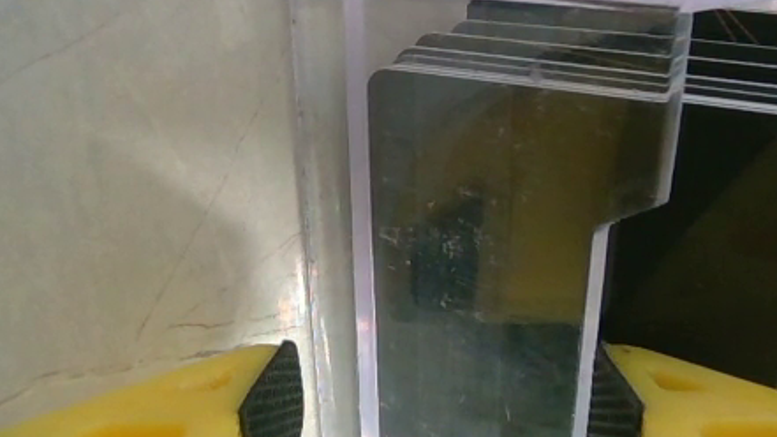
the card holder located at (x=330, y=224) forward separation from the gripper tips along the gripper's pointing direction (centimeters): 2
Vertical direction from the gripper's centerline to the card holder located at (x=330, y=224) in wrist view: up
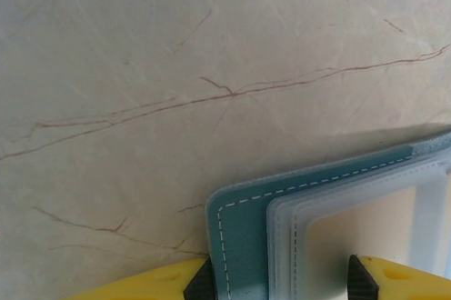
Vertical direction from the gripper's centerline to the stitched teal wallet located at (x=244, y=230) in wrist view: up
